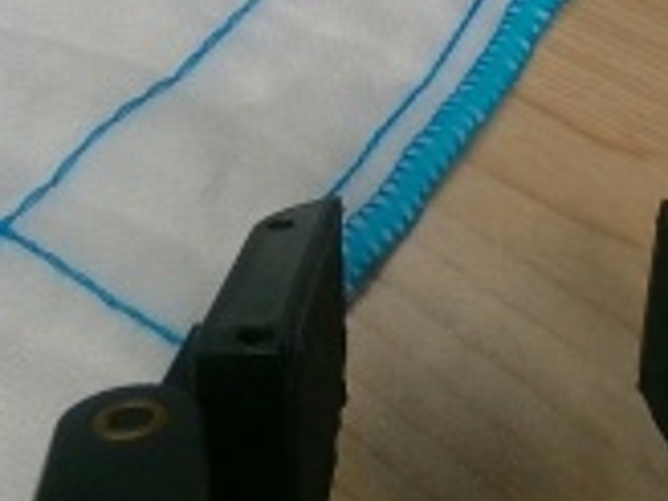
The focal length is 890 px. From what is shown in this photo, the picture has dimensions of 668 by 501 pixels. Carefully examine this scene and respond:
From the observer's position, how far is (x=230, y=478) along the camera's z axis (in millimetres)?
72

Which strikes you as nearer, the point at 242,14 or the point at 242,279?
the point at 242,279

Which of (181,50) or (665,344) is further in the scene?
(181,50)

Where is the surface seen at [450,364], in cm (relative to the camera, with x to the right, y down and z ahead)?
(1.6, 1.6, 12.1)

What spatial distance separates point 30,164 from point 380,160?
0.053 meters

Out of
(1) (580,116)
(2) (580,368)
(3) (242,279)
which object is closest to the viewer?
(3) (242,279)

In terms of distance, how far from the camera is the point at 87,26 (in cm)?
15.2

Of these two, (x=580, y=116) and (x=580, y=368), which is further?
(x=580, y=116)

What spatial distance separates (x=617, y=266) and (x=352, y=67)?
54 mm

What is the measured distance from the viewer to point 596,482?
11.2 cm

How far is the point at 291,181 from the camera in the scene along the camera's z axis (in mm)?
136

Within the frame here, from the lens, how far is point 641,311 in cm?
12.3

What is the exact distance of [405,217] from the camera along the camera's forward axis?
5.19 inches

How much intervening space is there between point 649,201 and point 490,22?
0.042 m

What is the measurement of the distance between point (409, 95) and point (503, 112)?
0.051 ft

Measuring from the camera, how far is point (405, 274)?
0.420 feet

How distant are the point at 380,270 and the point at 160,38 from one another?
57mm

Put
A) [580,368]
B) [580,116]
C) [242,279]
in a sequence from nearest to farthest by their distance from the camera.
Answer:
1. [242,279]
2. [580,368]
3. [580,116]

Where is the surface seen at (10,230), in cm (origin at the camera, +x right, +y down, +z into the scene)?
(-4.7, -0.3, 13.3)

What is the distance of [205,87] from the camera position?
14.5 centimetres

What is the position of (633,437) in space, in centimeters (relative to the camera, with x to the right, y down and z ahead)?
(4.0, 2.5, 11.5)

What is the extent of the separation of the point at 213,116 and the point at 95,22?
29 mm

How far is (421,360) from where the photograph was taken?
4.78 inches
